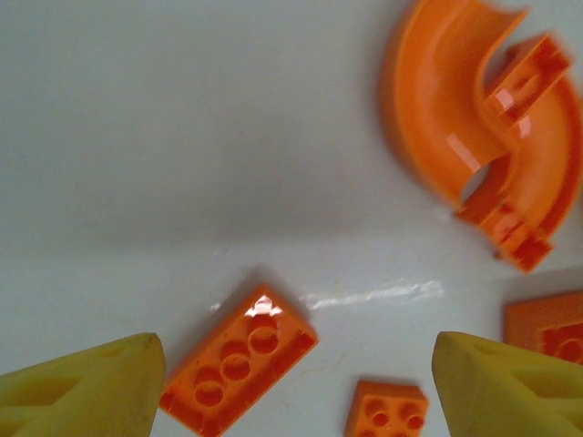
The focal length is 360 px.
Question: Turned a quarter turn counterclockwise, would the small square orange brick @ (387, 414) sit above the smooth orange plastic channel @ (483, 137) in the picture?
Answer: No.

Question: Starting your eye at the small square orange brick @ (387, 414) in the image and moving it to the smooth orange plastic channel @ (483, 137), does your gaze move left or right?
Answer: Right.

